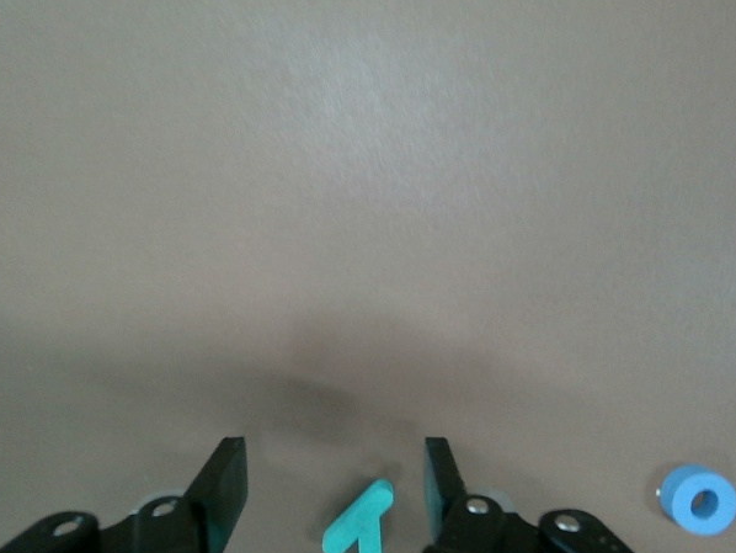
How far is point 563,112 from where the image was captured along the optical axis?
0.574 ft

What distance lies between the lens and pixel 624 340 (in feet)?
0.595

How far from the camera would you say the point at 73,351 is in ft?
0.594

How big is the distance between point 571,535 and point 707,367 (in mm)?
121

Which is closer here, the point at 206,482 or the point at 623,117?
the point at 206,482

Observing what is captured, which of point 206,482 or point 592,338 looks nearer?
point 206,482

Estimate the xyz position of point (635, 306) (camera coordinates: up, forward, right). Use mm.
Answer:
(-11, 180, 101)

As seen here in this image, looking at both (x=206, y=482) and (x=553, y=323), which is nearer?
(x=206, y=482)

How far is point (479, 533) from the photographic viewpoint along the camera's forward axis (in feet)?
0.336

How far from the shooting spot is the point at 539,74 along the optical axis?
6.85 inches

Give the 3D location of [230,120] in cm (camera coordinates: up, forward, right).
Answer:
(5.7, 17.5, -5.0)

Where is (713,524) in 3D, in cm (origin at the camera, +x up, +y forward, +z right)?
(-9.5, 18.2, 13.2)

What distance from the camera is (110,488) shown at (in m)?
0.185

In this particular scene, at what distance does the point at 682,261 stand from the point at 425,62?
0.399 ft

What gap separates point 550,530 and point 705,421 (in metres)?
0.122

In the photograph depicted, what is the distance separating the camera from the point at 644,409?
0.183 meters

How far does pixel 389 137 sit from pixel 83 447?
0.168 m

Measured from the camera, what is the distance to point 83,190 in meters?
0.176

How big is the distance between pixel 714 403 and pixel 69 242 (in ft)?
0.834

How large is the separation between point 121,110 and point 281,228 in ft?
0.240

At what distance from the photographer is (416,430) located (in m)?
0.184
